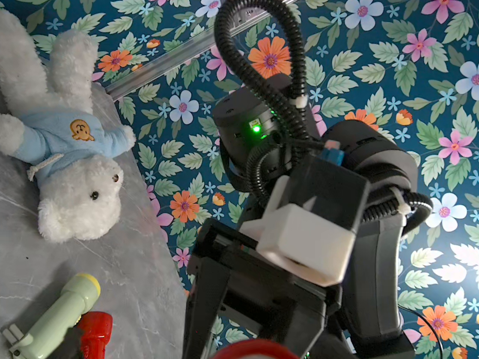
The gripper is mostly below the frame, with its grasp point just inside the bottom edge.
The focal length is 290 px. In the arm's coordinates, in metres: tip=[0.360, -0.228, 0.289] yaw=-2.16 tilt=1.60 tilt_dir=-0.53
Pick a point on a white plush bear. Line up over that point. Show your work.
White plush bear: at (52, 133)
Spot straight below the gripper: left of the image
Error right in the image ≈ -0.091 m, after correcting for the viewing angle (in raw pixels, the point is right of the landing spot)
Error up in the image ≈ 0.310 m
Image right, in the arm's axes = (cos(yaw), sin(yaw)) = (cos(-2.16), sin(-2.16)) = (-0.556, -0.831)
Image up, in the arm's axes = (-sin(yaw), cos(yaw)) = (0.831, -0.556)
Move = error right * image right + error up * image up = -0.091 * (-0.556, -0.831) + 0.310 * (0.831, -0.556) = (0.308, -0.097) m
Target = tip + move = (0.360, -0.228) + (0.308, -0.097) = (0.668, -0.325) m
Distance to move = sqrt(0.308^2 + (-0.097)^2) = 0.323 m
Lined up to begin with (within 0.02 m)? 0.323 >= 0.02, so no
